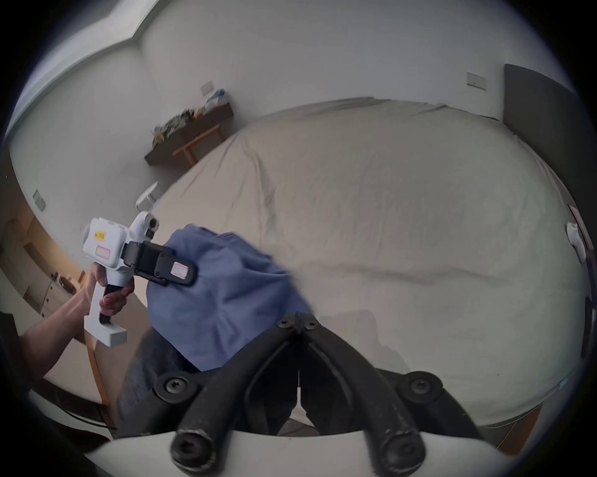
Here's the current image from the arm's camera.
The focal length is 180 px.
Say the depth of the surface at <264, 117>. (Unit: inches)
47.7
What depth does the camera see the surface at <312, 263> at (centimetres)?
25.7
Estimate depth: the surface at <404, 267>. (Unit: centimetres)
21.2
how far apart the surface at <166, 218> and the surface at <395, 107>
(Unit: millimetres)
1217
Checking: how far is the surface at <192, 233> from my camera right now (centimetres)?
22.7
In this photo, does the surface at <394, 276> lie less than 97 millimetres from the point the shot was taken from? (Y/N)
N.
